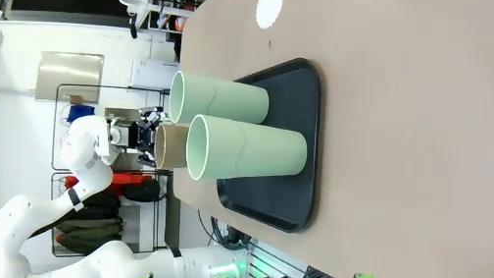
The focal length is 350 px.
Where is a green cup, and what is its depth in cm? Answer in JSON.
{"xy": [225, 147], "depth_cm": 44.1}
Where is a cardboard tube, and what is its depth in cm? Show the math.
Position in the image: (171, 138)
Edge pixels: (171, 125), (171, 168)
Apparent size = 168 - 125 = 43 px
Actual size ≈ 8.0 cm
Distance = focal length × actual size / apparent size = 350 × 8.0 / 43 = 65.1 cm
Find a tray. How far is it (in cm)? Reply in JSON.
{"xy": [279, 201], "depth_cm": 57.6}
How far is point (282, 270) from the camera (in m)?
0.831
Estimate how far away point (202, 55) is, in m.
0.924
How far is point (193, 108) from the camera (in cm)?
54.9
